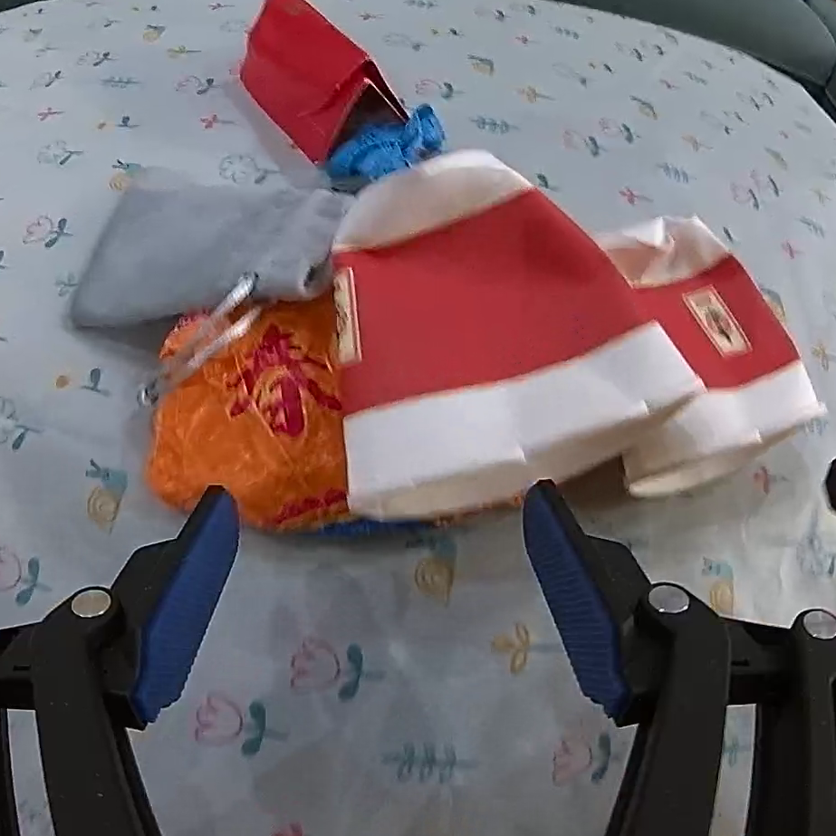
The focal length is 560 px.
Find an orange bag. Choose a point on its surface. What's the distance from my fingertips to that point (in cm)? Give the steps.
Where the fingertips would meet: at (377, 489), depth ≈ 13.1 cm
Orange bag: at (256, 427), depth ≈ 13.9 cm
Ahead = object depth - fingertip depth = 13.9 - 13.1 = 0.8 cm
Right of the fingertips ≈ -3.1 cm
Down from the fingertips ≈ -1.4 cm
Distance = √(ahead² + right² + down²) = √(0.8² + (-3.1)² + (-1.4)²) = 3.5 cm
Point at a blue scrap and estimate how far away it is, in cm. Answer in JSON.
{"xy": [385, 147], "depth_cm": 20.6}
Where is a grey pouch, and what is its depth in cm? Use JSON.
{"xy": [205, 252], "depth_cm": 17.5}
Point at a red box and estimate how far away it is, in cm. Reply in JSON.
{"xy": [313, 71], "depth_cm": 21.2}
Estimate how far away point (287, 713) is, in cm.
12.1
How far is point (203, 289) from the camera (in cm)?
15.7
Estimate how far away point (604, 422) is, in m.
0.116
